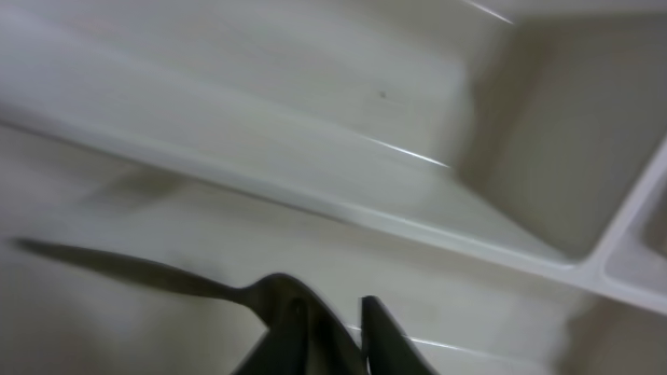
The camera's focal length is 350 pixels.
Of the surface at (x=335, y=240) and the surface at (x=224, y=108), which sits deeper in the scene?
the surface at (x=335, y=240)

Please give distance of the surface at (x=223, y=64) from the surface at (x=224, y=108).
approximately 0.6 in

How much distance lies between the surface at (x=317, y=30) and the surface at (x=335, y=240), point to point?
approximately 3.1 in

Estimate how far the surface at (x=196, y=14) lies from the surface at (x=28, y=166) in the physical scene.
approximately 3.1 in

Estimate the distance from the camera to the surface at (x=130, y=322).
approximately 5.7 in

